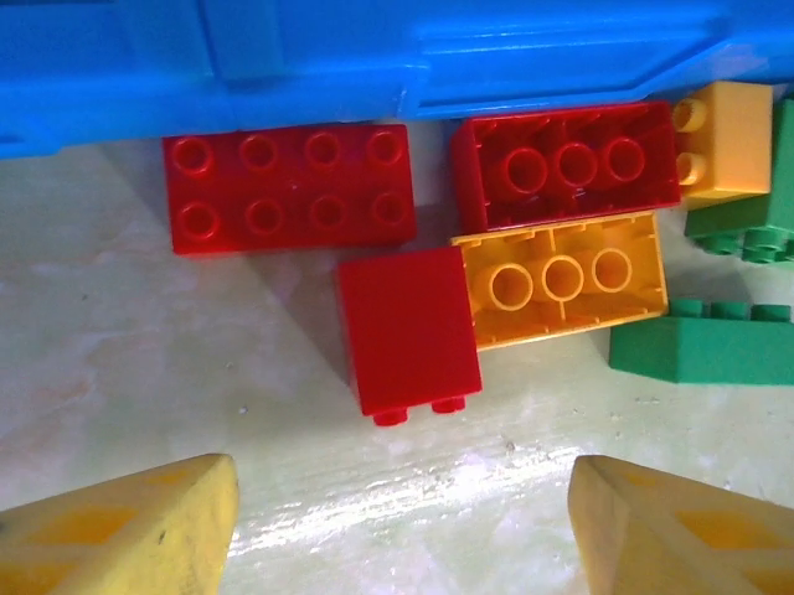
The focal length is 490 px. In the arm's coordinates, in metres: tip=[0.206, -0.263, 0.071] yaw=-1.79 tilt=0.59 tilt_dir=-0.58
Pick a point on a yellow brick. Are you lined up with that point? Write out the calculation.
Yellow brick: at (723, 120)
Spot straight below the gripper: (379, 420)
Error right in the picture ≈ 0.099 m
Error up in the picture ≈ 0.084 m
Picture right, in the arm's axes = (cos(yaw), sin(yaw)) = (cos(-1.79), sin(-1.79)) = (-0.217, -0.976)
Picture up, in the arm's axes = (-sin(yaw), cos(yaw)) = (0.976, -0.217)
Move = error right * picture right + error up * picture up = 0.099 * (-0.217, -0.976) + 0.084 * (0.976, -0.217) = (0.061, -0.115) m
Goal = tip + move = (0.206, -0.263) + (0.061, -0.115) = (0.267, -0.378) m
Length of the move = sqrt(0.061^2 + (-0.115)^2) = 0.130 m
Lined up (within 0.02 m)? 0.130 >= 0.02, so no
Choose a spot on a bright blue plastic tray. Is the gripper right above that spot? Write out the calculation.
Bright blue plastic tray: at (92, 68)
Spot straight below the gripper: (379, 420)
Error right in the picture ≈ -0.056 m
Error up in the picture ≈ 0.069 m
Picture right, in the arm's axes = (cos(yaw), sin(yaw)) = (cos(-1.79), sin(-1.79)) = (-0.217, -0.976)
Picture up, in the arm's axes = (-sin(yaw), cos(yaw)) = (0.976, -0.217)
Move = error right * picture right + error up * picture up = -0.056 * (-0.217, -0.976) + 0.069 * (0.976, -0.217) = (0.079, 0.040) m
Goal = tip + move = (0.206, -0.263) + (0.079, 0.040) = (0.285, -0.223) m
Length of the move = sqrt(0.079^2 + 0.040^2) = 0.089 m
Lined up (within 0.02 m)? 0.089 >= 0.02, so no
